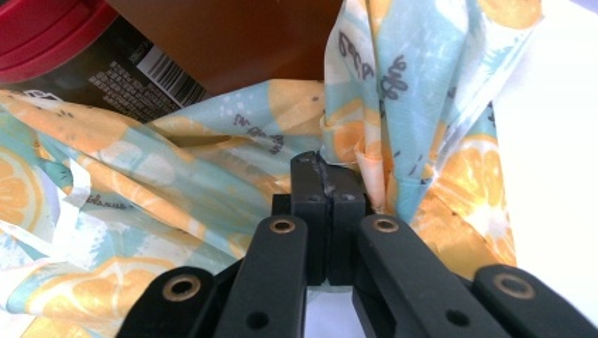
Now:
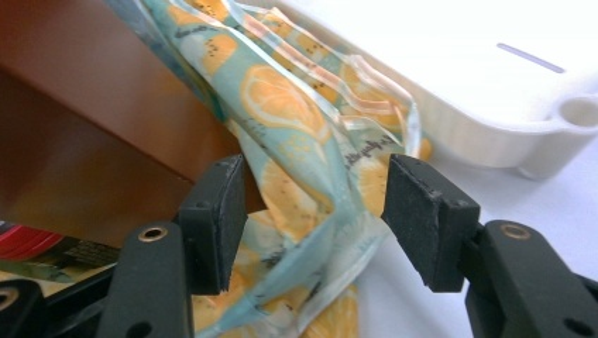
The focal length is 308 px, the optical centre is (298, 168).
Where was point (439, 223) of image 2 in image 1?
on the gripper
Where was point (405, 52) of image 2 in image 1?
out of view
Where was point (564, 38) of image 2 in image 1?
out of view
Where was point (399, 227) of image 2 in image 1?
on the gripper
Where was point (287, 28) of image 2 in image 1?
out of view
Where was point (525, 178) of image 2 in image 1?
out of view
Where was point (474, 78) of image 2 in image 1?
out of view
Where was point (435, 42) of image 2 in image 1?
out of view
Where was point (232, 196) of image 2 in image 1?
on the gripper
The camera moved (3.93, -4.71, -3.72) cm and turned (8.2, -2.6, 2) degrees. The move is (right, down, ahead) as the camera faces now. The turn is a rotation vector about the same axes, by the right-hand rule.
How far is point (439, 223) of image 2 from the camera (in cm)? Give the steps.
Same point in image 1: it moves with the camera, so can't triangulate
Depth by eye ≈ 7.3 cm
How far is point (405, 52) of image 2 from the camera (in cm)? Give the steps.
Same point in image 1: out of view, so can't triangulate
Depth by eye ≈ 19.0 cm
